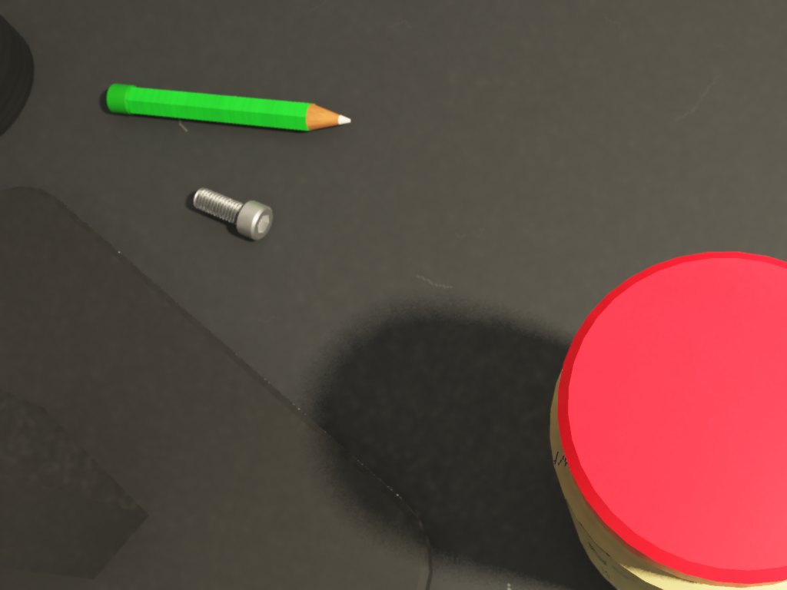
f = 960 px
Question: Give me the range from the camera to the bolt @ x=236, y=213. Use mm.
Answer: 328 millimeters

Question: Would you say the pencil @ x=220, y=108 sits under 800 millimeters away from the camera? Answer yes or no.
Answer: yes

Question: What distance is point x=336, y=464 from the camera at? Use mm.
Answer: 289 millimeters

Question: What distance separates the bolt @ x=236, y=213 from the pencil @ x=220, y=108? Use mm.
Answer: 42 millimeters

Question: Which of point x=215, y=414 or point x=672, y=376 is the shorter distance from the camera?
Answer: point x=672, y=376

